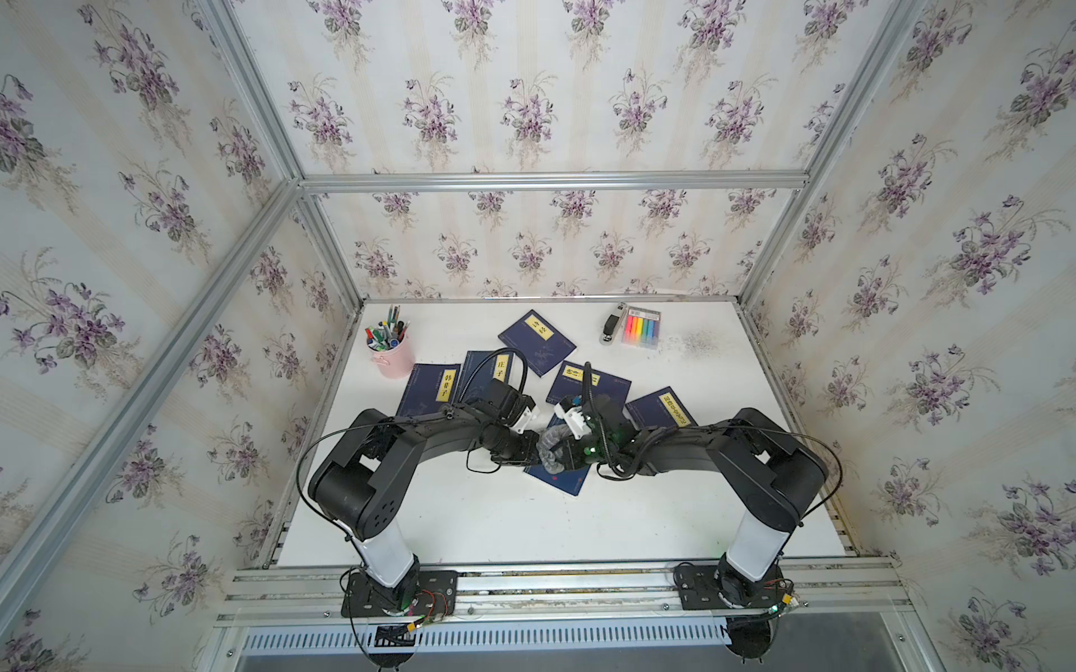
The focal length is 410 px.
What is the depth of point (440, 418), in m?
0.607
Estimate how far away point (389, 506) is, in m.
0.481
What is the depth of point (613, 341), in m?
1.142
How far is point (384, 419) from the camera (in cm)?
52.4
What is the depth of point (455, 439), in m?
0.618
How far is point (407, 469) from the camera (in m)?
0.481
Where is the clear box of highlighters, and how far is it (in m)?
(641, 327), 1.159 m
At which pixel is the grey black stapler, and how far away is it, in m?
(612, 329), 1.101 m
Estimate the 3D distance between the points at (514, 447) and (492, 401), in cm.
11.4
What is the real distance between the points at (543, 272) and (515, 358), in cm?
29.2
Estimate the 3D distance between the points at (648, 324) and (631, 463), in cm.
55.7
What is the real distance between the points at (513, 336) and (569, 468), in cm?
44.1
